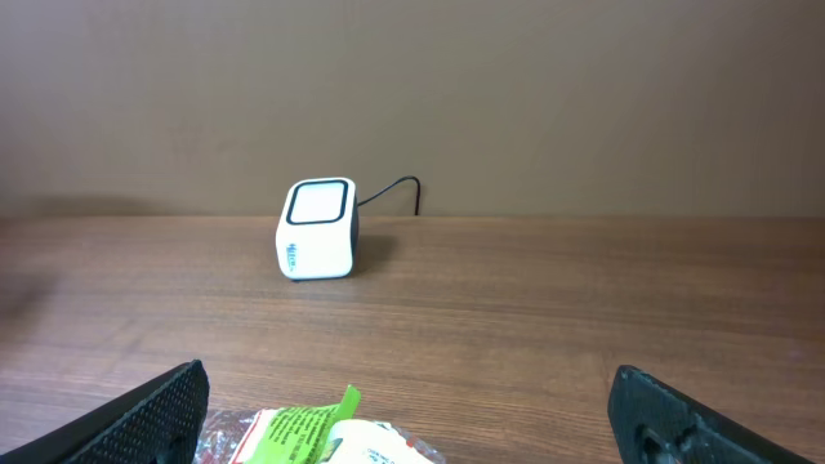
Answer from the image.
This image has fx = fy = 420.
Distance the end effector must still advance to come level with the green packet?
10.7 centimetres
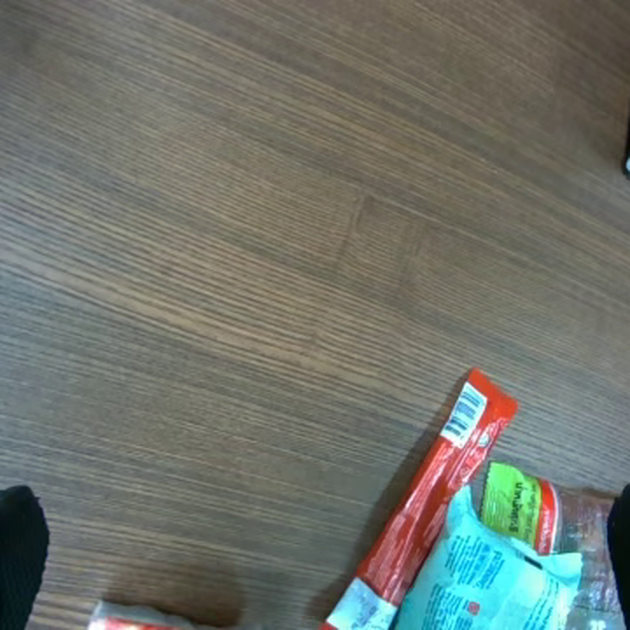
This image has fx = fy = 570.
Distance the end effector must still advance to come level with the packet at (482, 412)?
18.3 centimetres
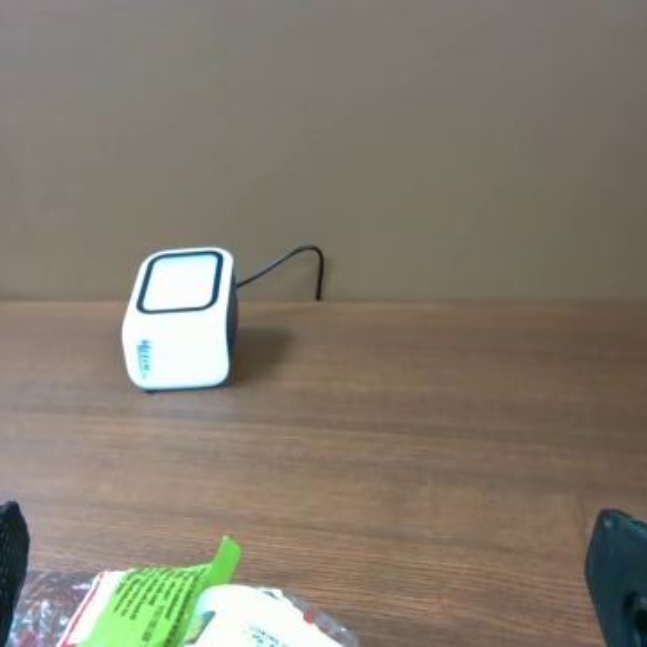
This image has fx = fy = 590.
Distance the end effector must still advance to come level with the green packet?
11.0 centimetres
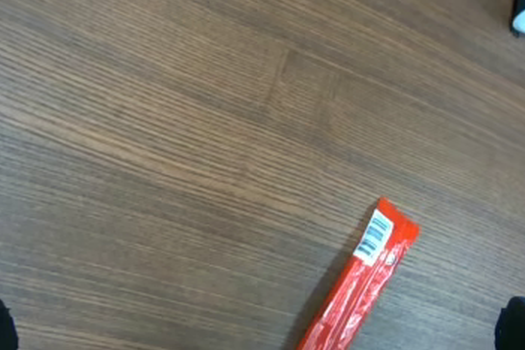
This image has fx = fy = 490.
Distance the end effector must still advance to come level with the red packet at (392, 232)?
18.6 centimetres
